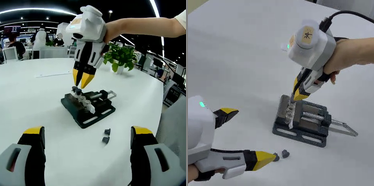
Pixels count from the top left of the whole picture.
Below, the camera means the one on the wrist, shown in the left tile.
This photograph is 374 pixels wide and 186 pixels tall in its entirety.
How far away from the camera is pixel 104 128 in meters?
0.225

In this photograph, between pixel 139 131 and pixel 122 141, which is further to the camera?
pixel 122 141

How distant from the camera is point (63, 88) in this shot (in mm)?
376

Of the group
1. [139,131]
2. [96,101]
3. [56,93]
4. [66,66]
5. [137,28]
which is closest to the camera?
[139,131]

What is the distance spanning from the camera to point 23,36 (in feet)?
9.651

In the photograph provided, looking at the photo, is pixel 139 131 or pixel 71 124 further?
pixel 71 124

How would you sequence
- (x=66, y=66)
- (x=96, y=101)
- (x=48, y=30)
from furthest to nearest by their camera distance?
(x=48, y=30)
(x=66, y=66)
(x=96, y=101)

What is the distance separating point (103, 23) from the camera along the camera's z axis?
14.0 centimetres

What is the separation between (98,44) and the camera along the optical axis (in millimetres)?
178

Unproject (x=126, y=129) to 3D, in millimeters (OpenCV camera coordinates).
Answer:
(104, 111, 236)

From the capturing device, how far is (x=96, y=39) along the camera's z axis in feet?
0.517

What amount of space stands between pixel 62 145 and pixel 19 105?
0.199 m

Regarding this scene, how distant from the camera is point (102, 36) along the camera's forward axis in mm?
162

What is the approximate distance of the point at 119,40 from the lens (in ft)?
15.650

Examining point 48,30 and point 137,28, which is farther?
point 48,30

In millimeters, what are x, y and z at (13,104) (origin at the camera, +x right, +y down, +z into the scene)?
(-274, 42, 199)

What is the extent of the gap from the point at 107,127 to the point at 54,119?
15.3 centimetres

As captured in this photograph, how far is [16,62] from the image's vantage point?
66.9cm

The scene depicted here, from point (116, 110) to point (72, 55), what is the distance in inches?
117.88

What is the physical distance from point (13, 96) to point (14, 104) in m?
0.063

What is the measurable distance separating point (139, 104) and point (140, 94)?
0.496 feet

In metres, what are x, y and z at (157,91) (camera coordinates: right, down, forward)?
(0.656, -0.008, 0.692)

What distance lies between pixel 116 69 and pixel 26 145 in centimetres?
83.6
